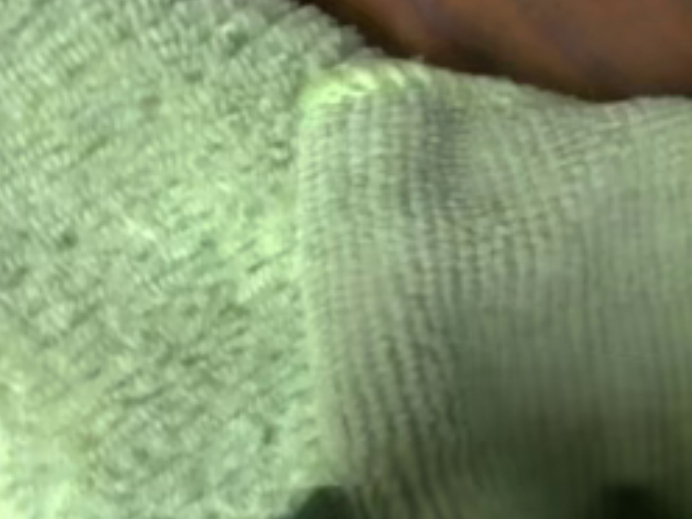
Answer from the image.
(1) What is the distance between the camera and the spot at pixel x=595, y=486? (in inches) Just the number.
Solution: 3.7
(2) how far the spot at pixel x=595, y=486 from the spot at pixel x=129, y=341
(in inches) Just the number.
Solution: 2.0
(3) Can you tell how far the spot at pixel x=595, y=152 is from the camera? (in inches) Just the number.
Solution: 3.7
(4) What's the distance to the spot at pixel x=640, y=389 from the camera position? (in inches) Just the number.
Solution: 3.7
